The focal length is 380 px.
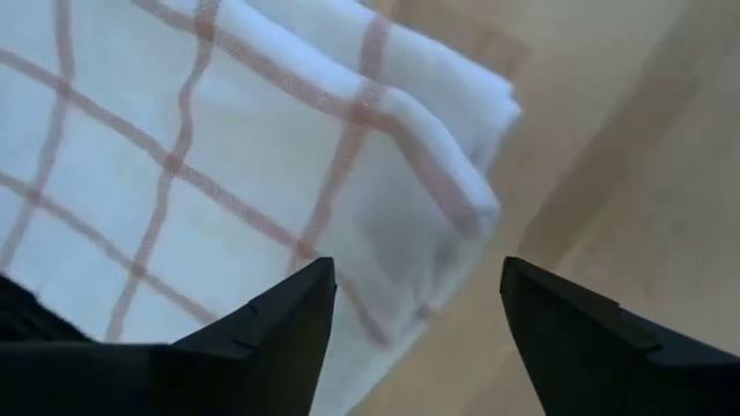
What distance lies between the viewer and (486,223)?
121 millimetres

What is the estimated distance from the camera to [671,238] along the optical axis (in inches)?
4.46

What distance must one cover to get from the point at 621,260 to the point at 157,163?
180mm

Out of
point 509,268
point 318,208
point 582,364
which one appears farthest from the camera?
point 318,208

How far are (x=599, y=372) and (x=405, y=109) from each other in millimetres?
88

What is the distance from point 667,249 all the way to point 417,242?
0.077 m

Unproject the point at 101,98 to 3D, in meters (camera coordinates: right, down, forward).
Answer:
(-0.117, -0.049, 0.159)

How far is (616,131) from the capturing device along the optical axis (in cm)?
11.1

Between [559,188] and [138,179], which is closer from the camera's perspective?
[559,188]

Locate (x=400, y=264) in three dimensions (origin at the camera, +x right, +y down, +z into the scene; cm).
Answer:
(1.0, 1.9, 13.6)

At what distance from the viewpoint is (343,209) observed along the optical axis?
138mm

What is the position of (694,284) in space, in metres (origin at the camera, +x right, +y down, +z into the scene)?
(0.099, 0.022, 0.114)

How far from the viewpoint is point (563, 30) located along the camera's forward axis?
0.110 meters

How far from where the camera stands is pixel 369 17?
4.85 inches

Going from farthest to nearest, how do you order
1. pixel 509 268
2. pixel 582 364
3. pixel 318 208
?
pixel 318 208 > pixel 509 268 > pixel 582 364

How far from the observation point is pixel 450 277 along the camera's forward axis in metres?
0.132

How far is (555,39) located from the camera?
111 mm

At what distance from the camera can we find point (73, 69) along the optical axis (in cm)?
15.9

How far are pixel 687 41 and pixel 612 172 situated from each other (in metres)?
0.039

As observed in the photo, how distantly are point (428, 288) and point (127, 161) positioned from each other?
0.459 ft

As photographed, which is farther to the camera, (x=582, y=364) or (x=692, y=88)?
(x=692, y=88)

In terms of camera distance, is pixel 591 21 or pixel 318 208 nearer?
pixel 591 21

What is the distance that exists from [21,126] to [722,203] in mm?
273
